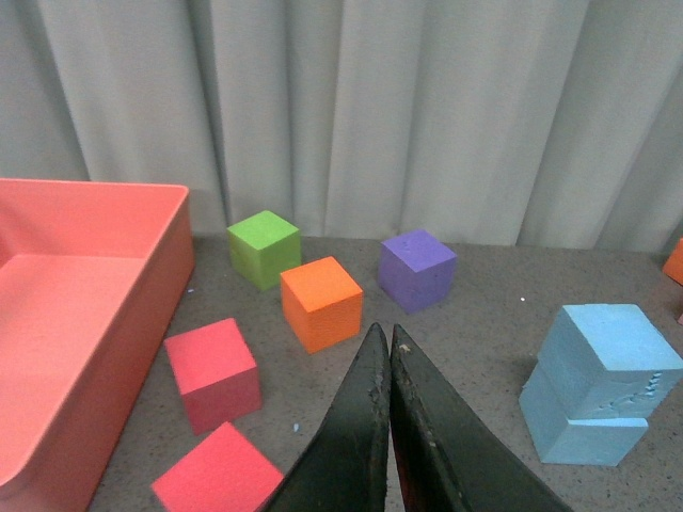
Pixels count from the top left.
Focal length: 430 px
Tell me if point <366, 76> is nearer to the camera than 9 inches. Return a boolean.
false
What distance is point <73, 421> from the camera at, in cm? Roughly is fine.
27 centimetres or so.
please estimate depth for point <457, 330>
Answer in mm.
458 millimetres.
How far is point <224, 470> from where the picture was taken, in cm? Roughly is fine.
Looks like 26 centimetres.
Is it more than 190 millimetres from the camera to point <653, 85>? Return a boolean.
true
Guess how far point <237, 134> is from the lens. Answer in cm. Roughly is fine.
The camera is 49 centimetres from point <237, 134>.
